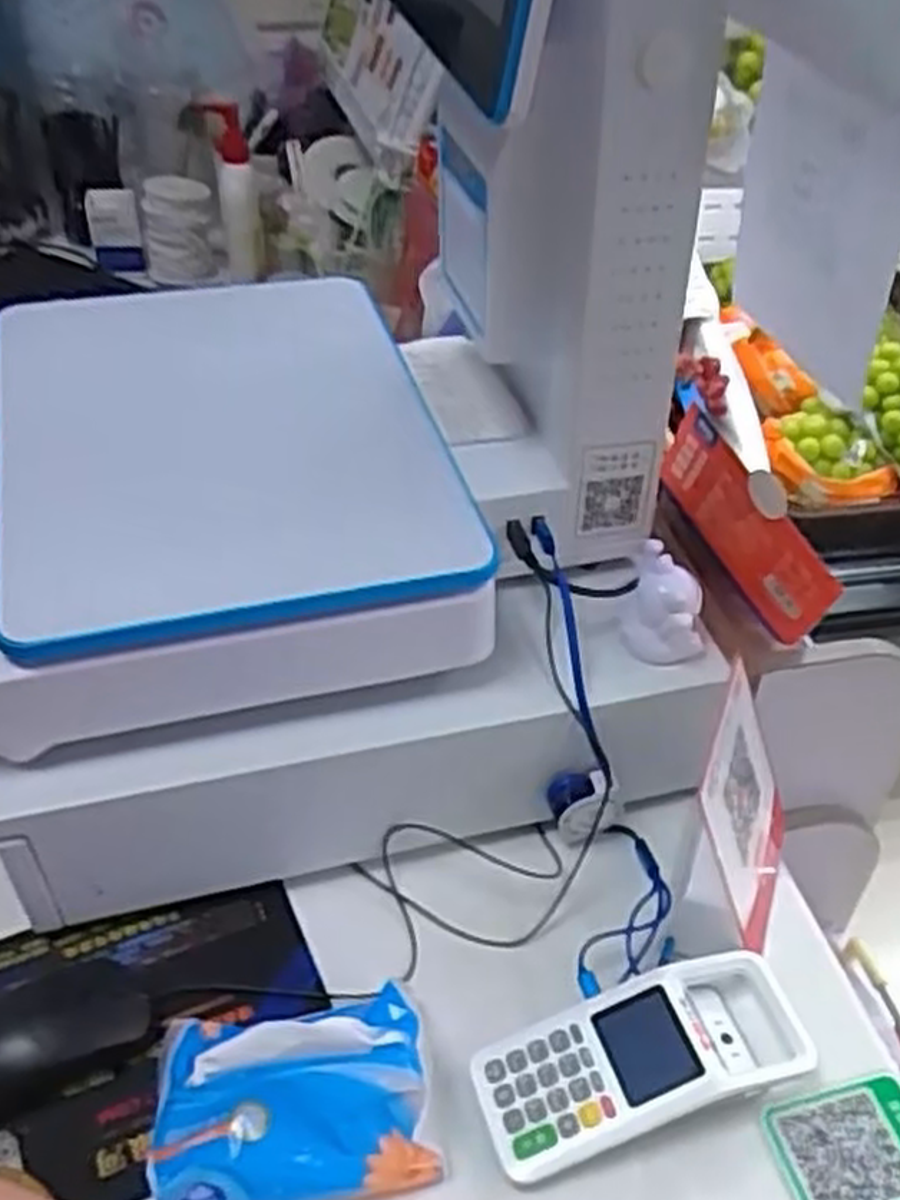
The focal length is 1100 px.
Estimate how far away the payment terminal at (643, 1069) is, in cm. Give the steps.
Edge pixels: (485, 1125), (788, 1001)
Physical span: about 17.5 cm
Apparent span = sqrt((788 - 485)^2 + (1125 - 1001)^2) = 327 px
Distance from the camera = focal length * physical span / apparent span = 1100 * 17.5 / 327 = 58.9 cm
